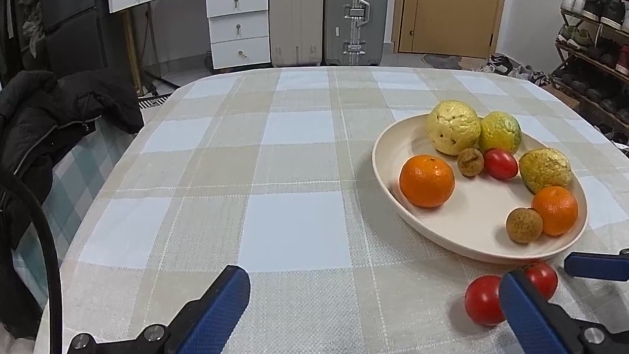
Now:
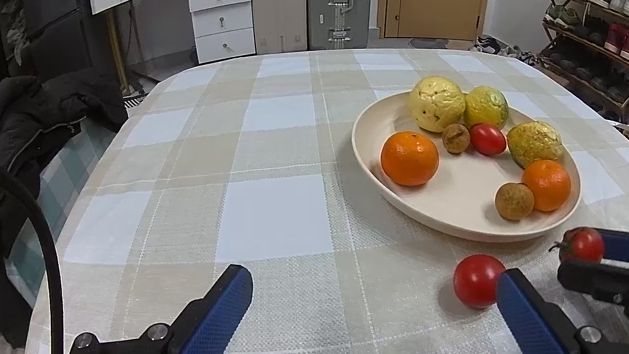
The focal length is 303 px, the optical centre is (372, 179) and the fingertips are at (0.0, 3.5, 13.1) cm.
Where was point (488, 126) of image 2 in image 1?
[501, 151]
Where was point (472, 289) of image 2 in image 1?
[483, 308]
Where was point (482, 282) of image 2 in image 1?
[492, 302]
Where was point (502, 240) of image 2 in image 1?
[511, 262]
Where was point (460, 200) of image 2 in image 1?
[473, 222]
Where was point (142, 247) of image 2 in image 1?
[162, 252]
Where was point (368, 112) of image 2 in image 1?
[387, 133]
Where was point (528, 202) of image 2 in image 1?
[537, 226]
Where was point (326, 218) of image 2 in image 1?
[345, 235]
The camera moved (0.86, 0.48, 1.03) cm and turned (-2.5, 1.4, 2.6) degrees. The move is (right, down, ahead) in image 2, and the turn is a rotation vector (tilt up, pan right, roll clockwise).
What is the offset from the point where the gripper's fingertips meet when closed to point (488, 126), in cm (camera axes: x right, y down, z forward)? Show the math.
Same point in image 1: (501, 151)
Lens distortion: small
Corrected for the turn = (501, 151) rotated by (2.5, -1.4, -2.6) degrees = (491, 132)
Disparity in y = 132 - 126 = 6 px, too small to triangulate
Depth: about 26.1 cm
Right of the camera: about 10.6 cm
Down from the camera: about -4.9 cm
Offset = (right, down, depth) - fingertips = (10.6, -4.9, 26.1) - (0.0, 3.5, 13.1) = (10.6, -8.4, 13.0) cm
Between the fingers? no
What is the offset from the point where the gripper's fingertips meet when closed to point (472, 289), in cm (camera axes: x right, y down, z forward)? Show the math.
Same point in image 1: (483, 308)
Lens distortion: too large to triangulate
Depth: about 14.6 cm
Right of the camera: about 5.3 cm
Down from the camera: about 5.8 cm
Offset = (right, down, depth) - fingertips = (5.3, 5.8, 14.6) - (0.0, 3.5, 13.1) = (5.3, 2.3, 1.5) cm
Between the fingers? no
